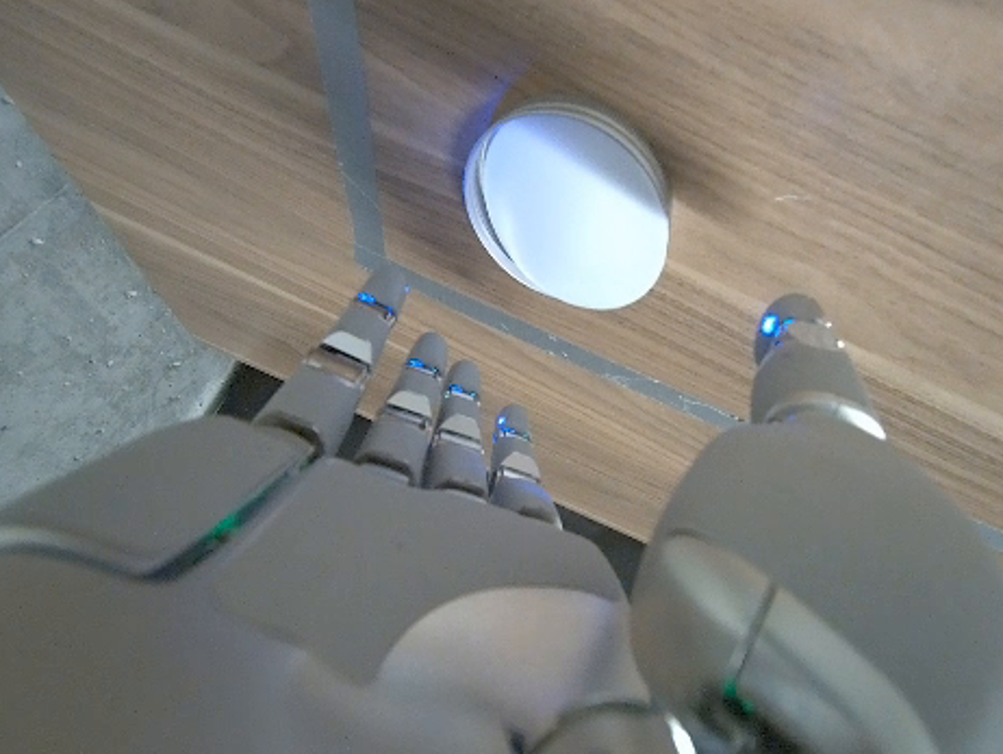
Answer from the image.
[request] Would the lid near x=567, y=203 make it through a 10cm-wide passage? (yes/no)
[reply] yes
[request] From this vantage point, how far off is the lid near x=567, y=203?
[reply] ~18.2cm
